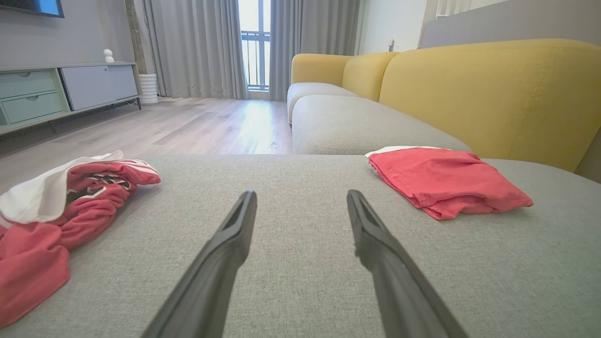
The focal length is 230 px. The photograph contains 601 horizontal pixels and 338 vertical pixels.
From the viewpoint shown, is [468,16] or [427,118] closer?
[427,118]

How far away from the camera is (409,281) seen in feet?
0.206

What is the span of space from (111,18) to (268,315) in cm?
363.6

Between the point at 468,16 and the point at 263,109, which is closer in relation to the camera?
the point at 468,16

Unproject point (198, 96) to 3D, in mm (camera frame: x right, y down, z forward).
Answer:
(-1584, -1285, 3557)

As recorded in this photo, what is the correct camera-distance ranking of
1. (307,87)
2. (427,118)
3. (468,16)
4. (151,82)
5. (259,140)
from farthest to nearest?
(151,82)
(307,87)
(259,140)
(468,16)
(427,118)

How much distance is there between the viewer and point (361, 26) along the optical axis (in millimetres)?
3071

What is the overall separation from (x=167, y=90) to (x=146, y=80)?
2.615 feet

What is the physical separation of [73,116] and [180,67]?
5.362 feet

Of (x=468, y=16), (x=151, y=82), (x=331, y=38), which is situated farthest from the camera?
(x=331, y=38)

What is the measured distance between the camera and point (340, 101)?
1254 mm

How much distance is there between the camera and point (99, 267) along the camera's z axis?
20.6 cm

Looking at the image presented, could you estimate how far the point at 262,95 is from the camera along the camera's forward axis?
11.939 ft

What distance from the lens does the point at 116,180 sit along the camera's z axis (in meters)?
0.277

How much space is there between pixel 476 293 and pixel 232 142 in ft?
5.498

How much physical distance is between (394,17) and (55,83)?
9.215 feet

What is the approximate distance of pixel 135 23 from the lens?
8.483 ft

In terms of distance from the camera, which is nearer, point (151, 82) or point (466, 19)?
point (466, 19)

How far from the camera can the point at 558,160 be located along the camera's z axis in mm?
667

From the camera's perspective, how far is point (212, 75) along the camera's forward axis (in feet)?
11.338

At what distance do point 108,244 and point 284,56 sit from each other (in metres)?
3.693

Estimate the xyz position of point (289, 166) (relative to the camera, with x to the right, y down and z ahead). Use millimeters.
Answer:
(-20, -22, 411)

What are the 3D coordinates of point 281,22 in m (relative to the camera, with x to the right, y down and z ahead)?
(-0.269, -2.223, 3.216)
